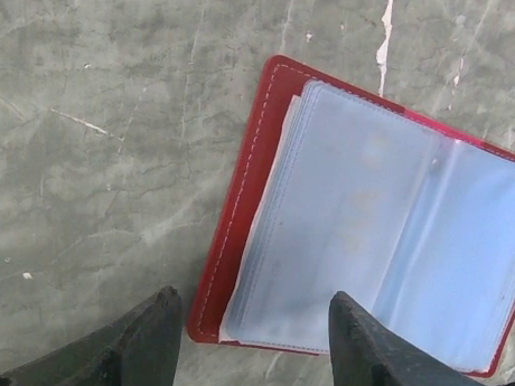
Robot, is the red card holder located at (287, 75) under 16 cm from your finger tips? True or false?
True.

